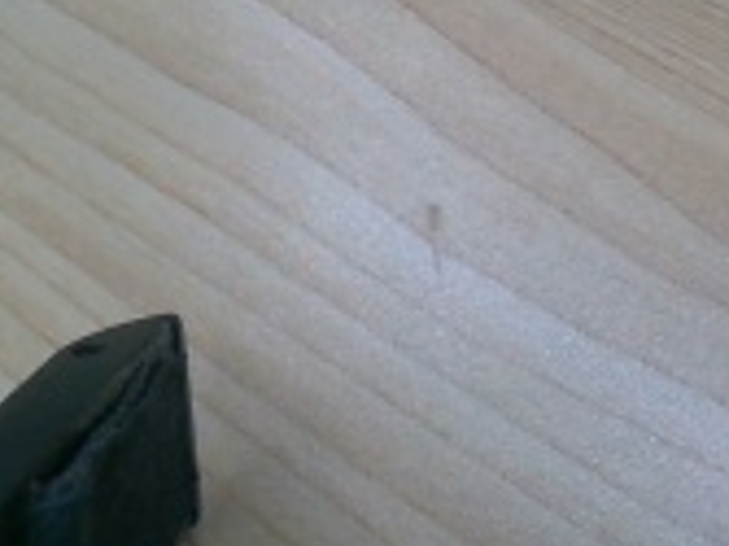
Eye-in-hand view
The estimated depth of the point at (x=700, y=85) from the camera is 12.8cm.
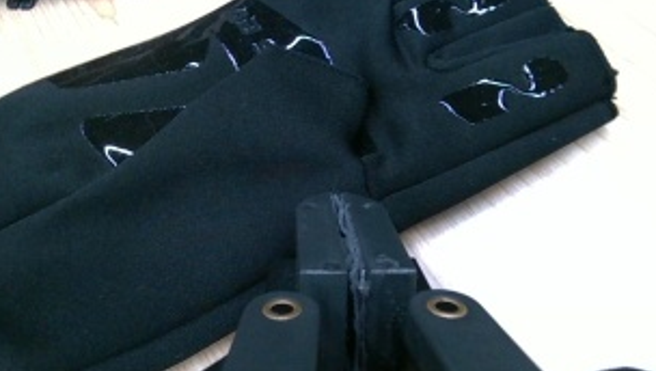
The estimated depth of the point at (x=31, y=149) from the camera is 10.5cm.
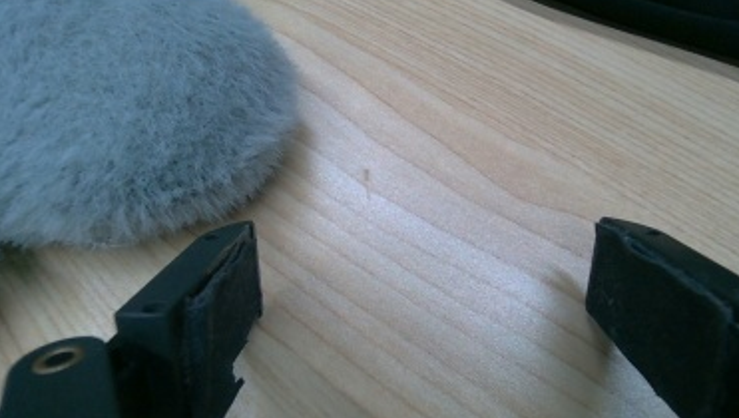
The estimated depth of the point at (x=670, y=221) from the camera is 11.1cm.
